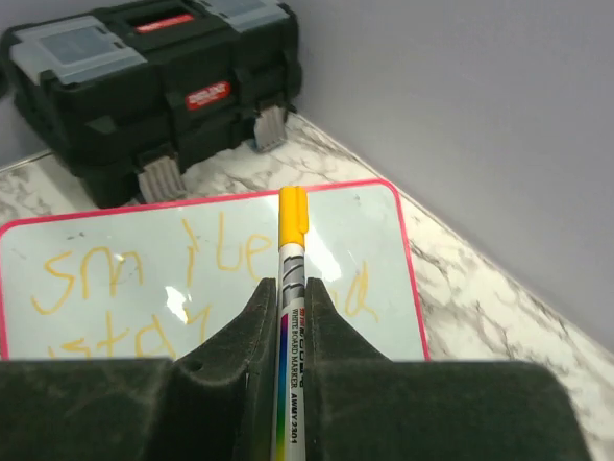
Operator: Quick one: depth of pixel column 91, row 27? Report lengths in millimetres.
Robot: 556 millimetres
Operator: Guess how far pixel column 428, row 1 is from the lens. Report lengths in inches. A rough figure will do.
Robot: 21 inches
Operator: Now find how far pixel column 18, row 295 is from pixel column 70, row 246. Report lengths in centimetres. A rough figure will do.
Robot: 6 centimetres
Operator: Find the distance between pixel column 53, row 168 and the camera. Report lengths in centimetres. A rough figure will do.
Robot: 67 centimetres
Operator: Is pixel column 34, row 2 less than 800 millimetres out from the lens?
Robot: Yes
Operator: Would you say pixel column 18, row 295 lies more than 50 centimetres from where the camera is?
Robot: No
